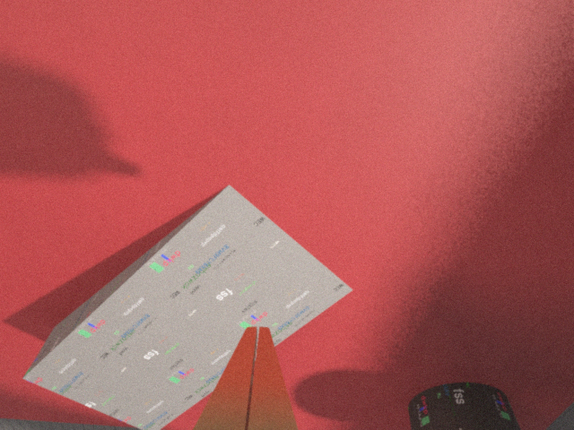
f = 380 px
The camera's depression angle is 51°.
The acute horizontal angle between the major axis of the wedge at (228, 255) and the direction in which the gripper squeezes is 44°.
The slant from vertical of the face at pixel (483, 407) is 1°.
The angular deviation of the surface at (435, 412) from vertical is 1°.
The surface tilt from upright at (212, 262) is 78°.
